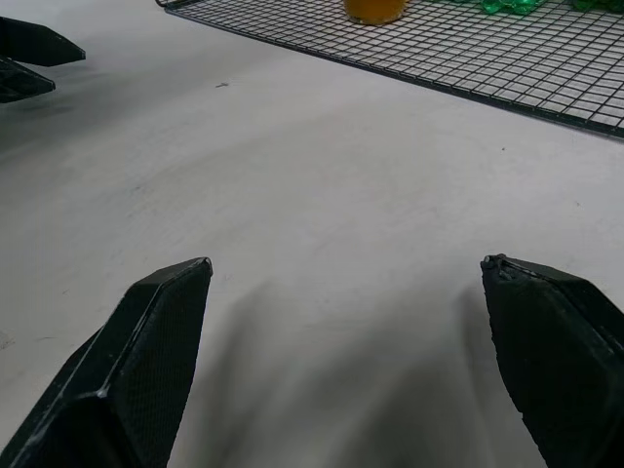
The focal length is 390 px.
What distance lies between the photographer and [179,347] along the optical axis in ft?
0.26

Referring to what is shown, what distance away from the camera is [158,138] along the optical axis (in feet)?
0.71

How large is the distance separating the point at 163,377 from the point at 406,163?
140 millimetres

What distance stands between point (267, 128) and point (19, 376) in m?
0.15

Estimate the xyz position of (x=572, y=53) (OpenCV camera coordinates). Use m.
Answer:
(0.170, -0.116, 0.244)

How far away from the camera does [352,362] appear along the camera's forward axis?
0.359 ft

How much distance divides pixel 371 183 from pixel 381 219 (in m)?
0.02

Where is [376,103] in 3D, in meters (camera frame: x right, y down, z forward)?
(0.040, -0.075, 0.220)

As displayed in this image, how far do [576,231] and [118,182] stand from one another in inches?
7.71

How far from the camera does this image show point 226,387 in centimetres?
10.8

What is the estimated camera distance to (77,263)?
0.486 ft

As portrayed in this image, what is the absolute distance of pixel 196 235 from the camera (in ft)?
0.51

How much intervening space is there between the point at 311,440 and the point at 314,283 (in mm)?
50

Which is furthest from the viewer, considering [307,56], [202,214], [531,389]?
[307,56]

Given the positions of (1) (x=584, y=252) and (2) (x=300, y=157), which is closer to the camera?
(1) (x=584, y=252)

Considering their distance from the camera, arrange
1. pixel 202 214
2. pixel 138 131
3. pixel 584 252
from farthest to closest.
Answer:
pixel 138 131, pixel 202 214, pixel 584 252

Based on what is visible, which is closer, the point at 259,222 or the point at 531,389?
the point at 531,389

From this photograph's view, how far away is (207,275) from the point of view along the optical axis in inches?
3.88

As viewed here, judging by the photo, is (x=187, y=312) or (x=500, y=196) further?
(x=500, y=196)

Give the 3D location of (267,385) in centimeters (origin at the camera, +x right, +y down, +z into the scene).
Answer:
(-1.1, 4.2, 10.7)

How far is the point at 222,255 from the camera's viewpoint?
14.4cm

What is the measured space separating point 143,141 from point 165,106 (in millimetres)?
43

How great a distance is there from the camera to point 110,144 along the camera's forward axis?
0.21m
